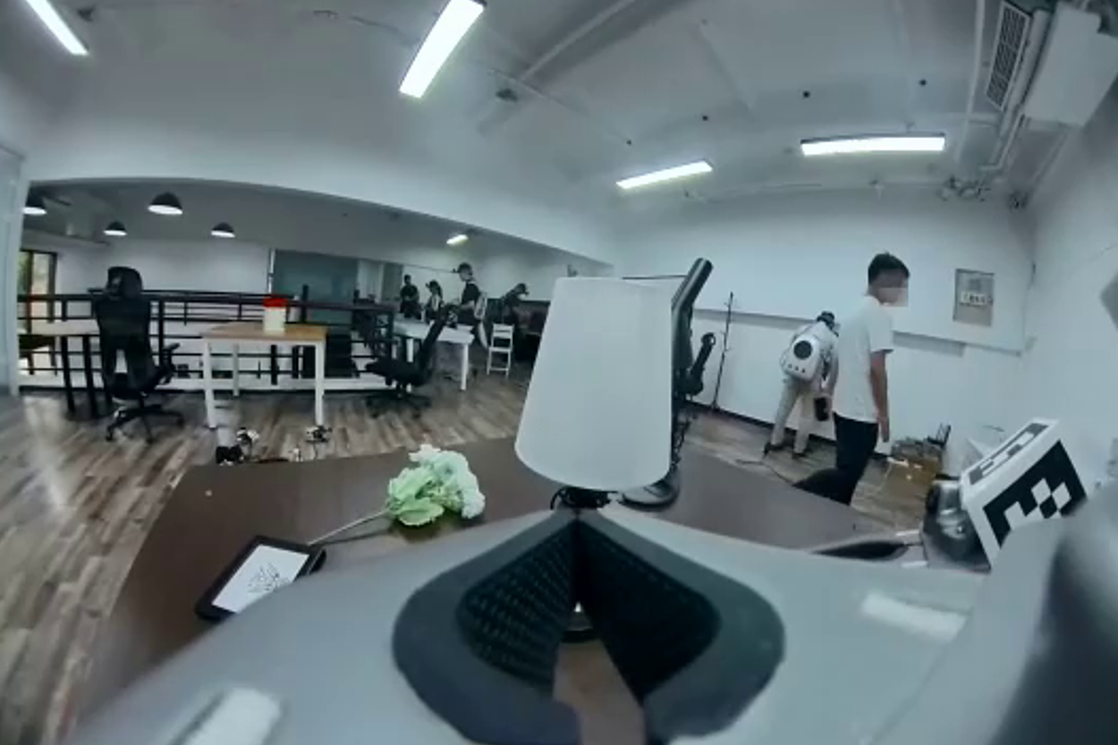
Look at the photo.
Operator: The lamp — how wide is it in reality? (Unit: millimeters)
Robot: 121 mm
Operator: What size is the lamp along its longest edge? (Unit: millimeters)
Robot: 171 mm
